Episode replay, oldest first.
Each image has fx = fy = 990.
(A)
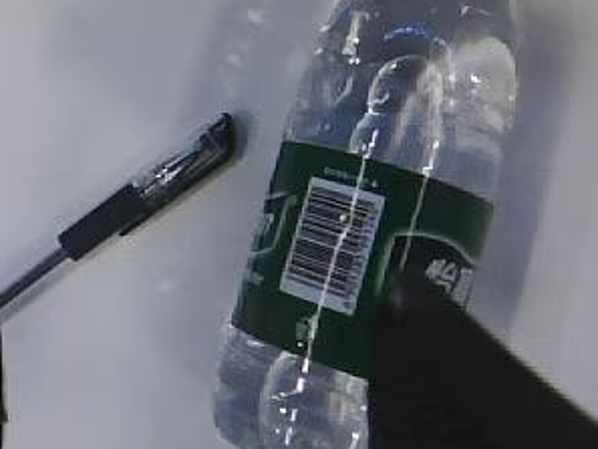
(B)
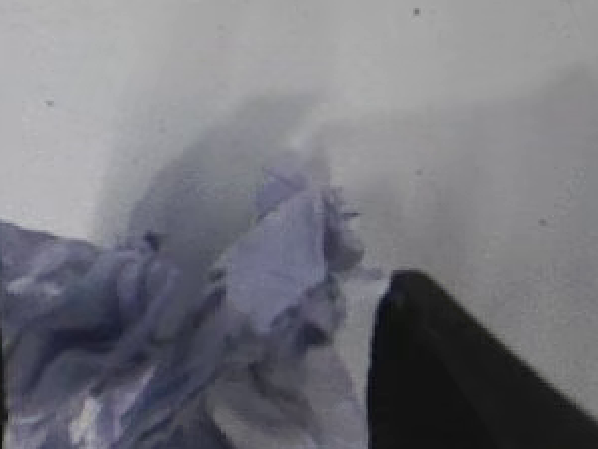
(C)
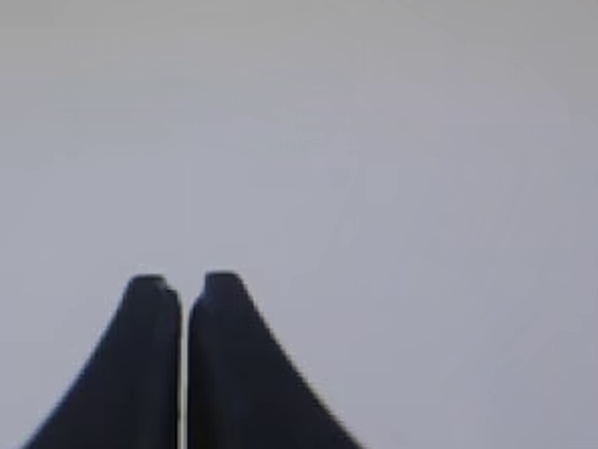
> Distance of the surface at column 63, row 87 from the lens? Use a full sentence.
The camera depth at the surface at column 63, row 87 is 0.476 m.
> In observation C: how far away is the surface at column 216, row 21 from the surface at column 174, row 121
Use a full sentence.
The actual distance between the surface at column 174, row 121 and the surface at column 216, row 21 is close to 0.078 m.
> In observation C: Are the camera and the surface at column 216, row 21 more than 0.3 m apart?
yes
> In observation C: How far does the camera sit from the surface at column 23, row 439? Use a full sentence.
Seen from the camera, the surface at column 23, row 439 lies at a depth of 0.368 m.
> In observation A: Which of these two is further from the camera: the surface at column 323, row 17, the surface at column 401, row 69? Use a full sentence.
When the surface at column 323, row 17 and the surface at column 401, row 69 are compared by camera distance, the farther is the surface at column 323, row 17.
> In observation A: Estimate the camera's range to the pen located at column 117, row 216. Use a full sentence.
The estimated depth of the pen located at column 117, row 216 from the camera is 0.315 m.
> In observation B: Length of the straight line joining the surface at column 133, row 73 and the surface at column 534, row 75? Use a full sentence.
The actual distance between the surface at column 133, row 73 and the surface at column 534, row 75 is close to 0.063 m.
